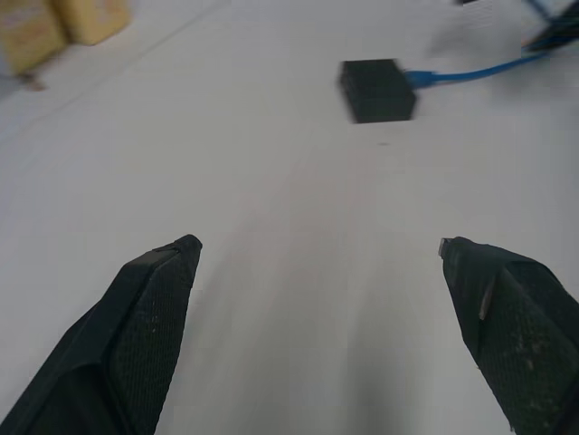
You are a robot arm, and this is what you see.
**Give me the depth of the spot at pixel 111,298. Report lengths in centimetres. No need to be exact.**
I'd say 7 cm.

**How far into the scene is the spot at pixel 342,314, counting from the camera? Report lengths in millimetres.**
That's 156 mm.

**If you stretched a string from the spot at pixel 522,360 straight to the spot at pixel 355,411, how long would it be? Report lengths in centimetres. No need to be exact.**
Around 8 cm, point to point.

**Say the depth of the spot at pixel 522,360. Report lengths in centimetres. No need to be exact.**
Its depth is about 7 cm.

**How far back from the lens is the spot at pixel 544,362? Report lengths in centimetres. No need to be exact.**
That's 6 cm.

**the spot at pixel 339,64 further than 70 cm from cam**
nope

